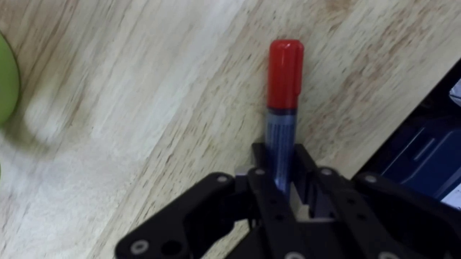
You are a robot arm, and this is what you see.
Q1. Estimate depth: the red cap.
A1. 0.138 meters

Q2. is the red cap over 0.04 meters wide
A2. no

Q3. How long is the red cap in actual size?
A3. 0.037 meters

